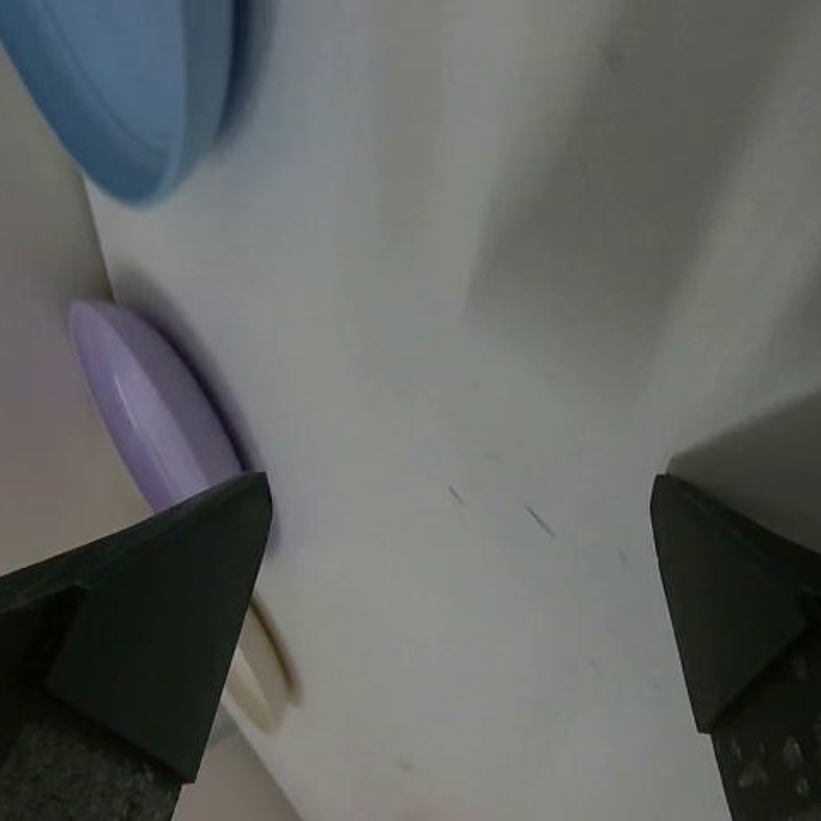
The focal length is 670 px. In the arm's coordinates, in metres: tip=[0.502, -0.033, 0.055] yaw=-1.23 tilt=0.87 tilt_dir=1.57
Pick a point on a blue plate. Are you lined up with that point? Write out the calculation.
Blue plate: at (124, 76)
Spot straight below the gripper: (564, 429)
Gap right in the image: about -0.230 m
Gap up in the image: about 0.057 m
Image right, in the arm's axes = (cos(yaw), sin(yaw)) = (cos(-1.23), sin(-1.23)) = (0.334, -0.942)
Image up, in the arm's axes = (-sin(yaw), cos(yaw)) = (0.942, 0.334)
Move = gap right * image right + gap up * image up = -0.230 * (0.334, -0.942) + 0.057 * (0.942, 0.334) = (-0.023, 0.236) m
Goal = tip + move = (0.502, -0.033) + (-0.023, 0.236) = (0.479, 0.203) m
Distance to move = sqrt((-0.023)^2 + 0.236^2) = 0.237 m
Lined up (within 0.02 m)? 0.237 >= 0.02, so no
